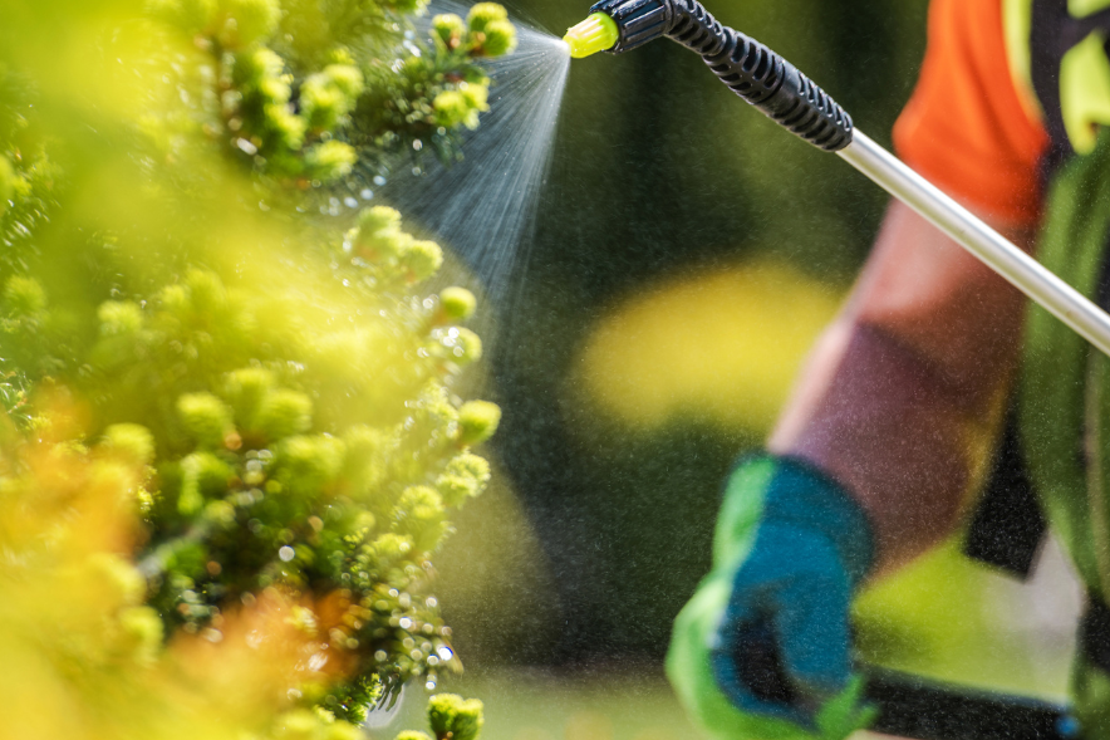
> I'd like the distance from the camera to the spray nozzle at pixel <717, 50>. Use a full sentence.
From the lens, the spray nozzle at pixel <717, 50> is about 0.441 meters away.
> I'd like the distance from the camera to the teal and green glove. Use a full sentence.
From the lens, the teal and green glove is about 0.649 meters away.
